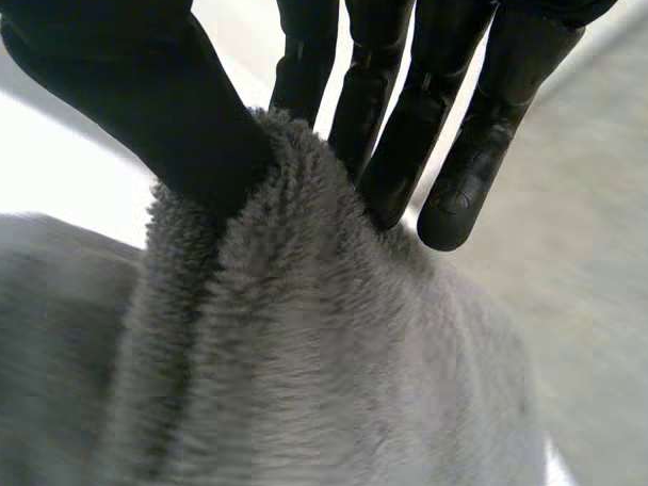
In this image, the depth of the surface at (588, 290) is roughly 59.3 cm.
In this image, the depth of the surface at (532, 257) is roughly 66.0 cm.
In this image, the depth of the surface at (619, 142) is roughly 63.4 cm.
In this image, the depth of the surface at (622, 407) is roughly 52.3 cm.
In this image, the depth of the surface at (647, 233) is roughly 57.0 cm.
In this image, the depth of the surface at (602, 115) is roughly 66.5 cm.
